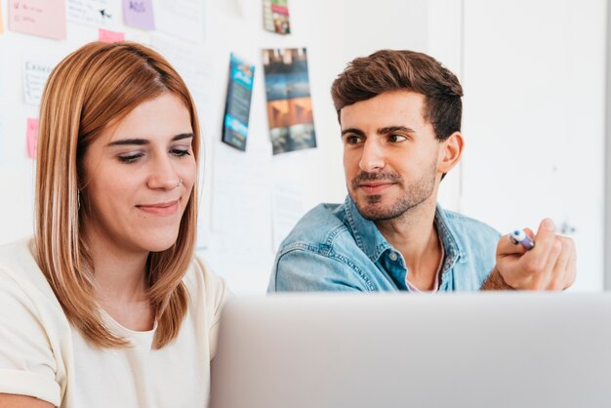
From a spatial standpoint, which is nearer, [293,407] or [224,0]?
[293,407]

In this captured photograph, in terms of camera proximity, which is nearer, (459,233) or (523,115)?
(459,233)

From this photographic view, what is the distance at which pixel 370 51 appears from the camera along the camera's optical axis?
2764mm

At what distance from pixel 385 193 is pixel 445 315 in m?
0.81

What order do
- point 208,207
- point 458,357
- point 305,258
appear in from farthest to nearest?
point 208,207
point 305,258
point 458,357

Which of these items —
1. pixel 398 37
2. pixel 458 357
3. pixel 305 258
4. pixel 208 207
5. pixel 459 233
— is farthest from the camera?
pixel 398 37

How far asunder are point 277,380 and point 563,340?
21cm

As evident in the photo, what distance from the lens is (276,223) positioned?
8.25ft

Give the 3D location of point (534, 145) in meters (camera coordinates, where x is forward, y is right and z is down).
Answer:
(3.00, 0.92, -0.23)

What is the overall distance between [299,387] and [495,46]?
2.59 meters

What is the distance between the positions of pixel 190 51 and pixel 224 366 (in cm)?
166

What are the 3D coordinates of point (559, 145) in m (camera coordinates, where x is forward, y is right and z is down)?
(3.07, 1.05, -0.24)

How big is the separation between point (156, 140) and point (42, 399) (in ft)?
1.21

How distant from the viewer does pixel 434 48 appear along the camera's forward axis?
2.68m

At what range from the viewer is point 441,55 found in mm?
2721

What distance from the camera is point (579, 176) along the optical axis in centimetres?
313

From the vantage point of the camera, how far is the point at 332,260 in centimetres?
122

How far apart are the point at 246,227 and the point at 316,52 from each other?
0.77 meters

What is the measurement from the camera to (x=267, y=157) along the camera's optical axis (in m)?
2.47

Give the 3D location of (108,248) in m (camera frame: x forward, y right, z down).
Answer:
(1.05, -0.28, 0.06)

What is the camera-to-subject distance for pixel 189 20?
212 centimetres

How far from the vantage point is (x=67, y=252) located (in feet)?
3.16

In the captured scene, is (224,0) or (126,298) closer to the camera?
(126,298)
